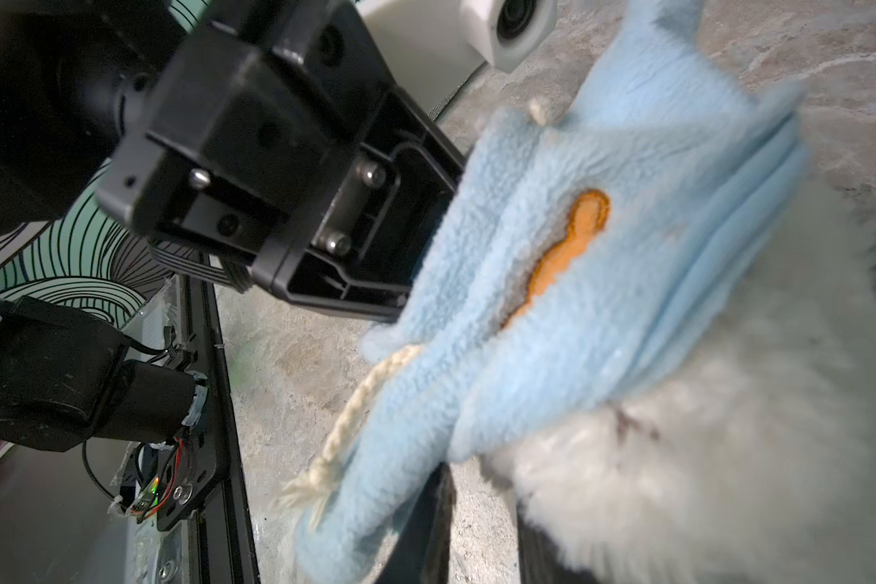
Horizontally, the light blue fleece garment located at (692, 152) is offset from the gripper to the right.
